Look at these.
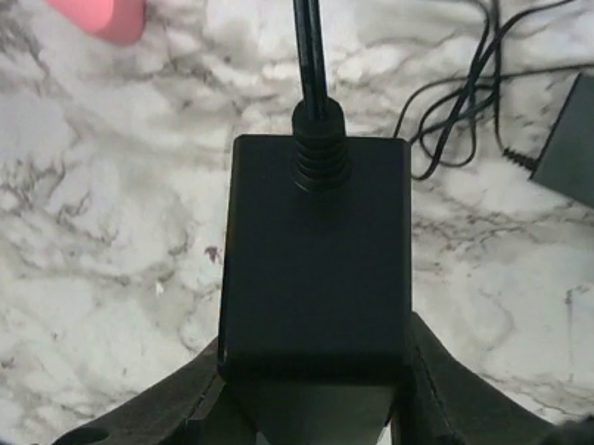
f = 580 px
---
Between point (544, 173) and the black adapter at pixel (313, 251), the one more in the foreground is the black adapter at pixel (313, 251).
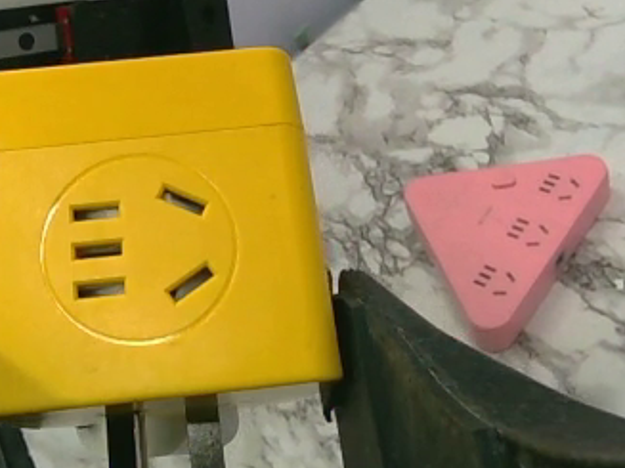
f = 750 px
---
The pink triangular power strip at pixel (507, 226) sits 52.4 centimetres from the camera.
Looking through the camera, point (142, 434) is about 12.2 centimetres away.
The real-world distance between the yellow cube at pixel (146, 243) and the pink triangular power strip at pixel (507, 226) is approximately 43.6 centimetres.
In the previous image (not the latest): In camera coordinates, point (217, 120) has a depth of 33.1 centimetres.
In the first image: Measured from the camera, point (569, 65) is 24.6 centimetres away.
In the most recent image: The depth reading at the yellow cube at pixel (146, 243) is 11.6 centimetres.
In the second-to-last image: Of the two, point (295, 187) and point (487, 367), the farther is point (487, 367).
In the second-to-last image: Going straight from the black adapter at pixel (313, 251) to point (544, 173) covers 17.1 centimetres.
